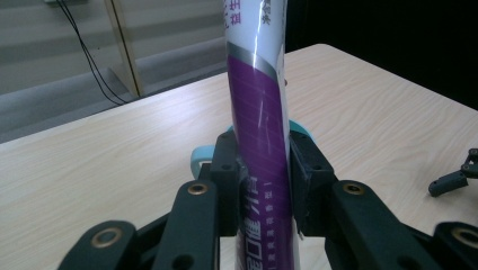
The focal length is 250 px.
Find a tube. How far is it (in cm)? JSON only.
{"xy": [256, 84], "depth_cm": 8.2}
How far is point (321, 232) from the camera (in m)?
0.08
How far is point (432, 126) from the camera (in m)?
0.41
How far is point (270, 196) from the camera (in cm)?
8.4
